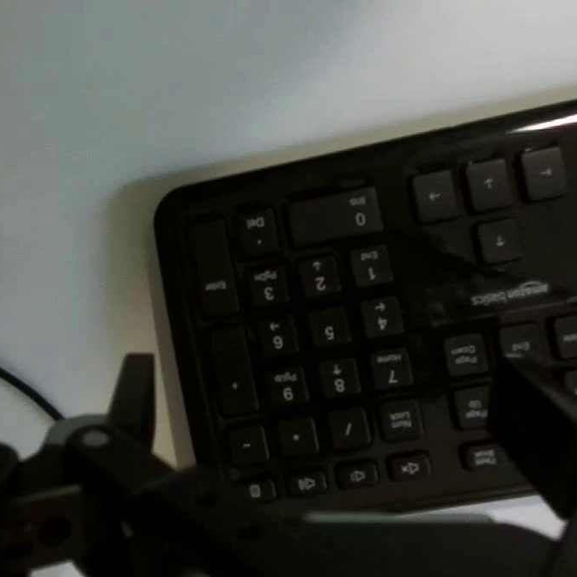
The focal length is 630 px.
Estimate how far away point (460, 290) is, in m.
0.227
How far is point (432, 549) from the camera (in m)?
0.090
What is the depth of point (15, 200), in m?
0.261
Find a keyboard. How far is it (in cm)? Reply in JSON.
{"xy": [575, 196], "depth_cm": 22.2}
